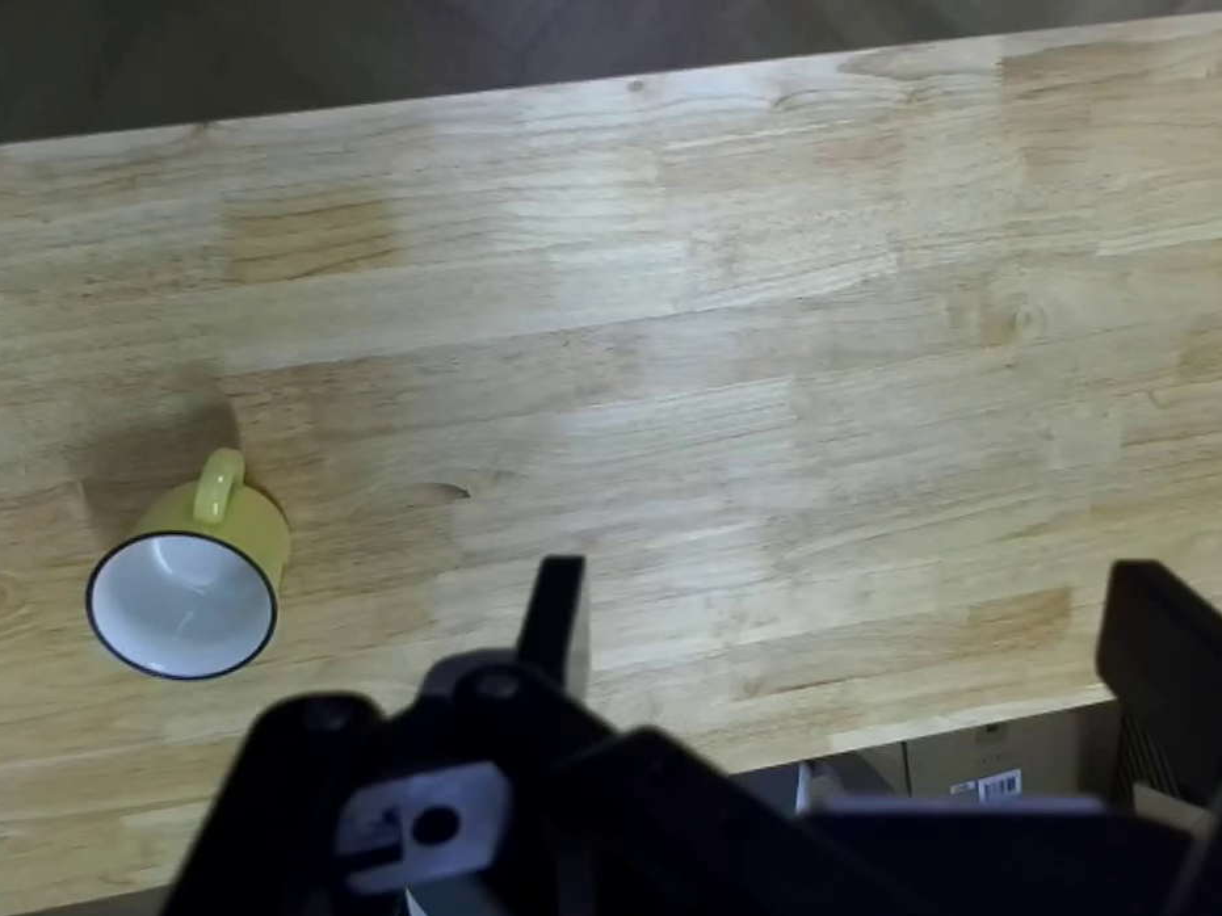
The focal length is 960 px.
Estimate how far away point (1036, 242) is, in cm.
61.5
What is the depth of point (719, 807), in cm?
8.8
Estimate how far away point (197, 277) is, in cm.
53.9
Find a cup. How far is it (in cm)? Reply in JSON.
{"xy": [184, 585], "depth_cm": 59.6}
